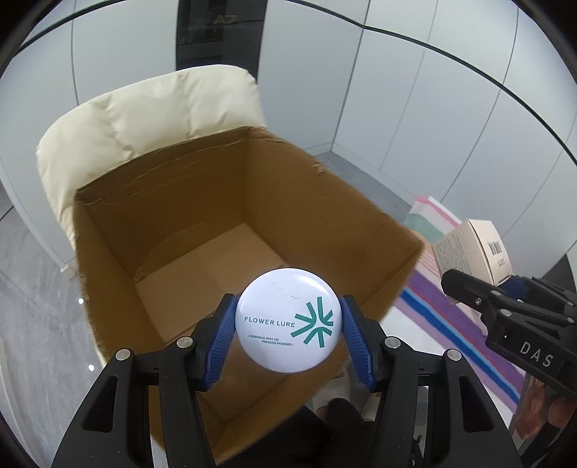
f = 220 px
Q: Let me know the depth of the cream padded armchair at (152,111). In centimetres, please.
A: I'd say 31.7 cm.
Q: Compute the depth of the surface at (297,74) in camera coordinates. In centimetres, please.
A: The camera is 89.0 cm from the surface at (297,74).
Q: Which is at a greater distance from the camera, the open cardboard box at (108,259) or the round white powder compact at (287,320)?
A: Looks like the open cardboard box.
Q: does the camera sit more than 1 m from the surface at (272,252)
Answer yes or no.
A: no
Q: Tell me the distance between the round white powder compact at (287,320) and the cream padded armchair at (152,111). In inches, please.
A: Best guess: 17.8 in.
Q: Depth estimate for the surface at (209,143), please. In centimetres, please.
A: The camera is 27.8 cm from the surface at (209,143).
